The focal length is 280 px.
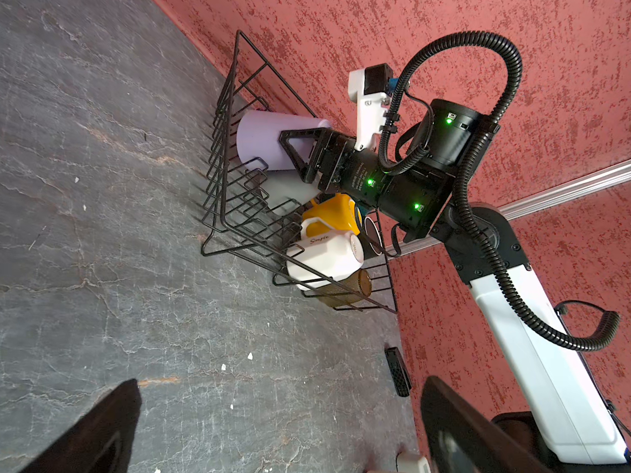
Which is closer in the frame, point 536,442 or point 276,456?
point 536,442

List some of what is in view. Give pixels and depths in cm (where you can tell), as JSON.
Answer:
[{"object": "white mug", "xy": [321, 261], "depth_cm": 45.5}, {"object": "olive-brown glass", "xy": [347, 289]}, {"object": "lavender tumbler", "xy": [263, 139], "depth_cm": 39.9}]

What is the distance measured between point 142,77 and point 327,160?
297 millimetres

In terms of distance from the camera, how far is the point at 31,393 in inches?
7.74

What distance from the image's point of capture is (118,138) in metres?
0.32

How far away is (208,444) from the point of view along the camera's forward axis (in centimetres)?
30.4

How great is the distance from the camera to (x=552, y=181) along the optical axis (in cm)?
87.1

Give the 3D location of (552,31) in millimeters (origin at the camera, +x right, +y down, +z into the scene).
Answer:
(412, -340, 556)

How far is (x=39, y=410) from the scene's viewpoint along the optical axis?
0.650 feet

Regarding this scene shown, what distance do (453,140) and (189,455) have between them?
39.8cm

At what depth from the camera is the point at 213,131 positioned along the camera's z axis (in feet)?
1.43

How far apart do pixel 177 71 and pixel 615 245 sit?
1.04 meters

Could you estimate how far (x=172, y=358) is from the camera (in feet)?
0.98

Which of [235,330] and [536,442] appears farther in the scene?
[235,330]

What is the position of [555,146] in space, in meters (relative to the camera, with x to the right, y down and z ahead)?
(0.575, -0.206, 0.770)

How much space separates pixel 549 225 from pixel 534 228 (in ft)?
0.11

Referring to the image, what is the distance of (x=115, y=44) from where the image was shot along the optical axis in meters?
0.36

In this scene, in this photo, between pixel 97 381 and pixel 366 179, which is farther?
pixel 366 179
